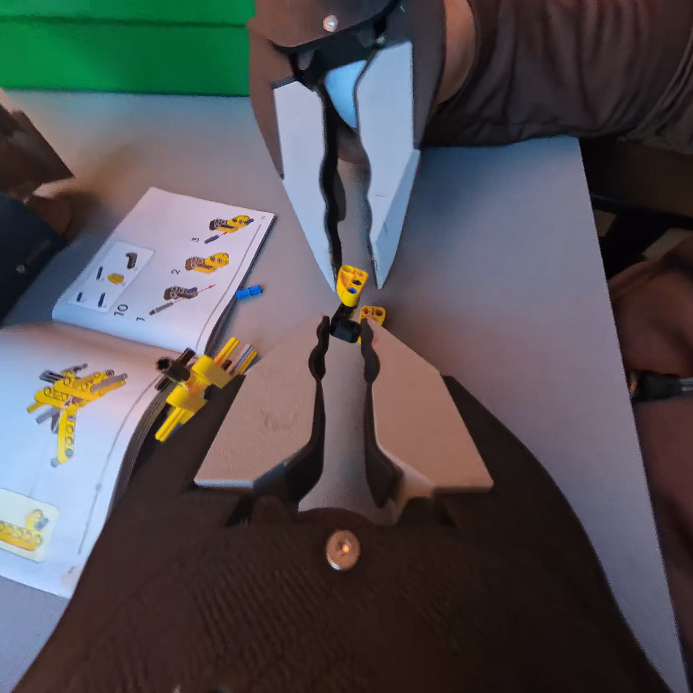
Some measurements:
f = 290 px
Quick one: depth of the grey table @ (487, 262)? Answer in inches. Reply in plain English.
About 8 inches from the camera.
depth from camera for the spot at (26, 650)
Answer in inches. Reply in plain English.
Maybe 5 inches.
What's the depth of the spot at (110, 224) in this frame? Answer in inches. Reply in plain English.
The depth is 8 inches.
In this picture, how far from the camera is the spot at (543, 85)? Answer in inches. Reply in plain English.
About 9 inches from the camera.
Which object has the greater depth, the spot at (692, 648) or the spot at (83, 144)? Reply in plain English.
The spot at (83, 144), I'd say.
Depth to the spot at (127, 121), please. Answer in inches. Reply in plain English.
Looks like 10 inches.
